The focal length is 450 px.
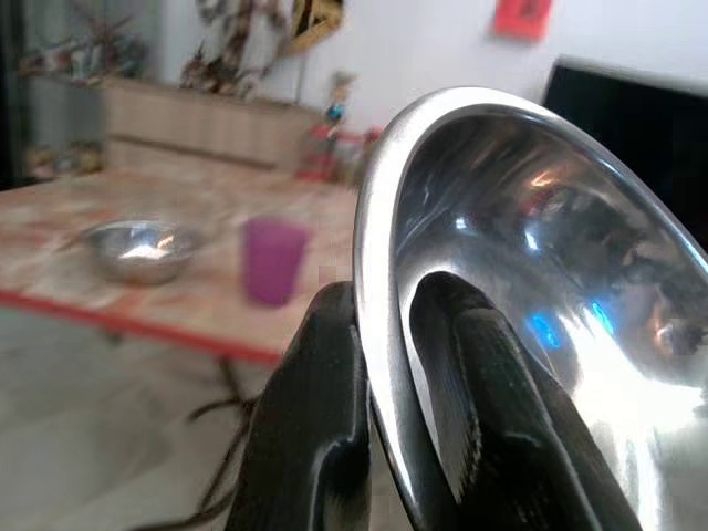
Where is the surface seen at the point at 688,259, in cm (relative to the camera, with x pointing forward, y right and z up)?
(16.5, 12.1, 0.3)

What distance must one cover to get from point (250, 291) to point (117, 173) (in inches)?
23.28

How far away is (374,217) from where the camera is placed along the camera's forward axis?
0.086m

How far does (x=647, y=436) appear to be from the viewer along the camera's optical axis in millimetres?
161

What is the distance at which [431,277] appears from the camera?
3.62 inches

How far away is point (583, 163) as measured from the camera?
162 millimetres

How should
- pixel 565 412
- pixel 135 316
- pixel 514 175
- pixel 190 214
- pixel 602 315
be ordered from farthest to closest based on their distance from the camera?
pixel 190 214 → pixel 135 316 → pixel 602 315 → pixel 514 175 → pixel 565 412

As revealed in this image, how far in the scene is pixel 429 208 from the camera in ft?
0.455

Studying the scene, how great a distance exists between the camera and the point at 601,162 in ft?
0.531

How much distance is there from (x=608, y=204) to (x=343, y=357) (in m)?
0.147

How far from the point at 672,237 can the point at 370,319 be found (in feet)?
0.485

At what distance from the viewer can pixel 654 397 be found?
0.548 feet

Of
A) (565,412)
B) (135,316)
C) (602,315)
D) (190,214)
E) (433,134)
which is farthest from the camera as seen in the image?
(190,214)

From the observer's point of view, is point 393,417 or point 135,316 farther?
point 135,316

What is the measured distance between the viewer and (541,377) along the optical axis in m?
0.065

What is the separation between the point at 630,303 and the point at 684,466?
0.190ft

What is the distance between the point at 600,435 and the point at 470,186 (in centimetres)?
10.0

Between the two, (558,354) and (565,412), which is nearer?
(565,412)

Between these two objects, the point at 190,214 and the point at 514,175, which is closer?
the point at 514,175

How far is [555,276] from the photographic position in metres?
0.176

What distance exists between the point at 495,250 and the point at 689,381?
0.085 meters

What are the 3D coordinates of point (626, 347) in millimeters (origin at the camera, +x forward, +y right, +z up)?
(175, 105, -32)

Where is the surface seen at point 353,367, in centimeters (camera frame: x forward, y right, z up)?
(6.4, -0.1, -1.4)
